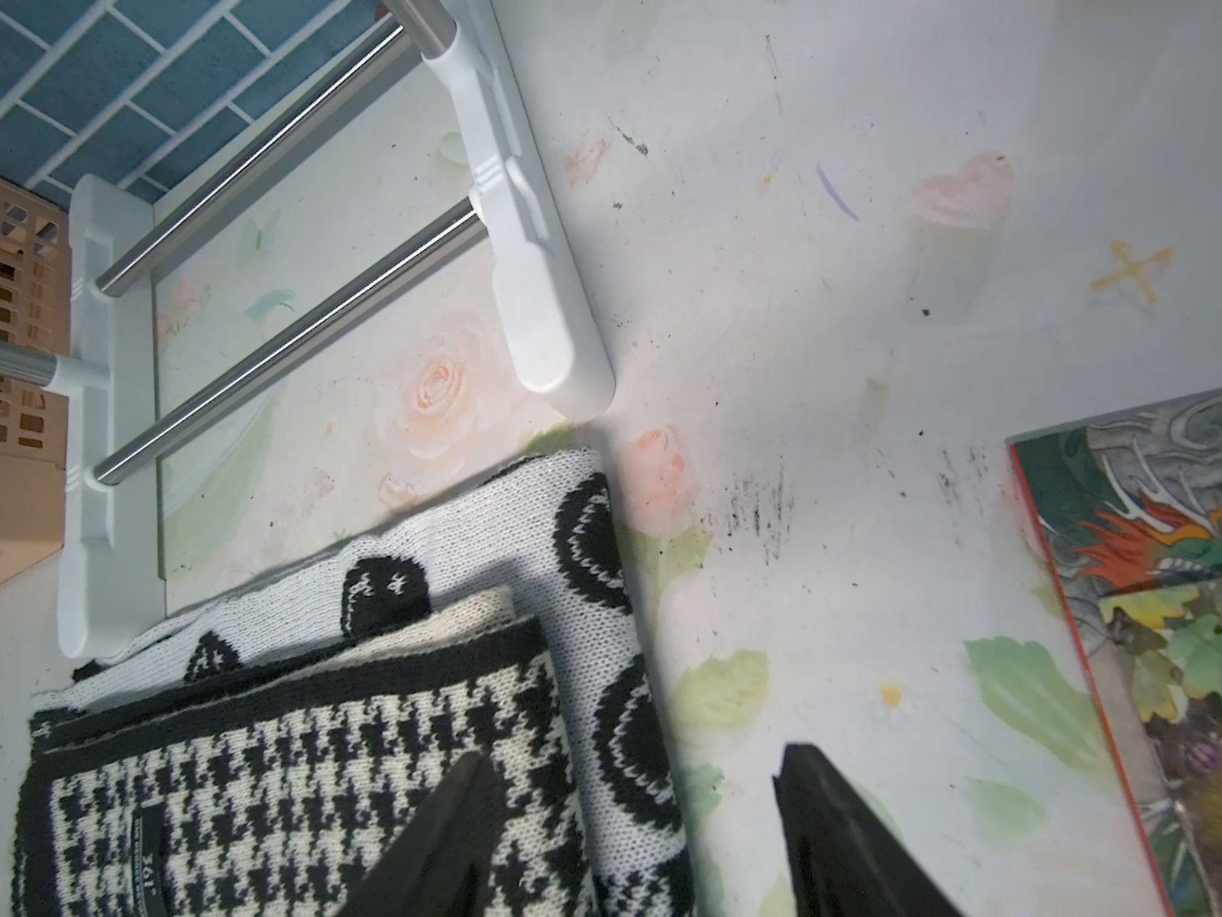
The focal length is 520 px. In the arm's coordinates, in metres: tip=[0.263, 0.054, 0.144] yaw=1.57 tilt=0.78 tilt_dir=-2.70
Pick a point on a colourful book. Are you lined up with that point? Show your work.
Colourful book: at (1194, 595)
Where the gripper would land if it went straight down: (748, 674)
Gap right in the image ≈ 0.145 m
Gap up in the image ≈ 0.032 m
Image right, in the arm's axes = (cos(yaw), sin(yaw)) = (cos(1.57), sin(1.57)) = (0.001, 1.000)
Image up, in the arm's axes = (-sin(yaw), cos(yaw)) = (-1.000, 0.001)
Move = gap right × image right + gap up × image up = 0.145 × (0.001, 1.000) + 0.032 × (-1.000, 0.001) = (-0.032, 0.145) m
New position = tip + move = (0.263, 0.054) + (-0.032, 0.145) = (0.231, 0.199) m
Distance to move = √((-0.032)² + 0.145²) = 0.148 m
Lined up (within 0.02 m)? 0.148 ≥ 0.02, so no
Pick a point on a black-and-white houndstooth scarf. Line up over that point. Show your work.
Black-and-white houndstooth scarf: at (297, 795)
Where the gripper would land if it went straight down: (748, 674)
Gap right in the image ≈ -0.198 m
Gap up in the image ≈ -0.055 m
Image right, in the arm's axes = (cos(yaw), sin(yaw)) = (cos(1.57), sin(1.57)) = (0.001, 1.000)
Image up, in the arm's axes = (-sin(yaw), cos(yaw)) = (-1.000, 0.001)
Move = gap right × image right + gap up × image up = -0.198 × (0.001, 1.000) + (-0.055) × (-1.000, 0.001) = (0.055, -0.198) m
New position = tip + move = (0.263, 0.054) + (0.055, -0.198) = (0.318, -0.144) m
Distance to move = √(0.055² + (-0.198)²) = 0.205 m
Lined up already (within 0.02 m)? 0.205 ≥ 0.02, so no
